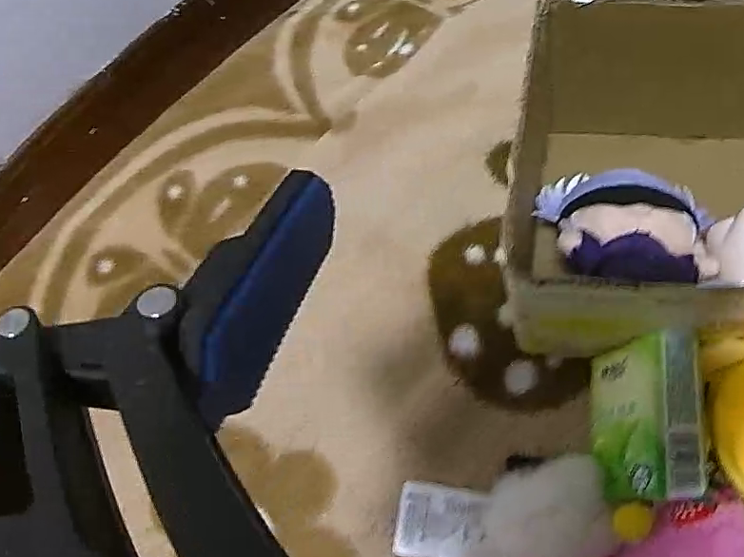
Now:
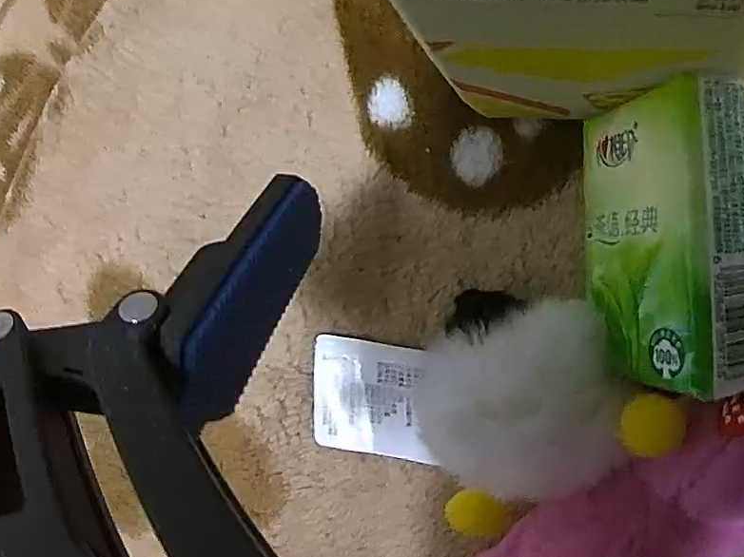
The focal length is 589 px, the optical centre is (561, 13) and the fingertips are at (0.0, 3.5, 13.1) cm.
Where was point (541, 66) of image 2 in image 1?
[575, 330]
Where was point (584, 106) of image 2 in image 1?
[594, 350]
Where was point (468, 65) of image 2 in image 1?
[538, 328]
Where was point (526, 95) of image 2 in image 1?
[561, 343]
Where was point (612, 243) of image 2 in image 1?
[608, 423]
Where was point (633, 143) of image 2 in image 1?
[623, 369]
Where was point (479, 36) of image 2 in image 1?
[544, 315]
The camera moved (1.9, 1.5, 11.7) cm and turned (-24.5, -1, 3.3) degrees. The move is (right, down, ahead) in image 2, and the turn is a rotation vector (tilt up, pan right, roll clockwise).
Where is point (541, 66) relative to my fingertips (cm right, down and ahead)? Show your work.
Same point in image 1: (575, 330)
Lens distortion: too large to triangulate
Estimated depth ≈ 12.7 cm
Right of the camera = (x - centre x) · depth / focal length = (541 - 561) · 12.7 / 589 = -0.4 cm
Down from the camera = (y - centre y) · depth / focal length = (66 - 13) · 12.7 / 589 = 1.1 cm
Offset = (right, down, depth) - fingertips = (-0.4, 1.1, 12.7) - (0.0, 3.5, 13.1) = (-0.4, -2.4, -0.4) cm
If I closed now, would that point be between the fingertips? no
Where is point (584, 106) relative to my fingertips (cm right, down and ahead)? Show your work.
Same point in image 1: (594, 350)
Lens distortion: too large to triangulate
Estimated depth ≈ 16.3 cm
Right of the camera = (x - centre x) · depth / focal length = (584 - 561) · 16.3 / 589 = 0.6 cm
Down from the camera = (y - centre y) · depth / focal length = (106 - 13) · 16.3 / 589 = 2.6 cm
Offset = (right, down, depth) - fingertips = (0.6, 2.6, 16.3) - (0.0, 3.5, 13.1) = (0.6, -0.9, 3.2) cm
If I closed now, would that point be between the fingertips? no
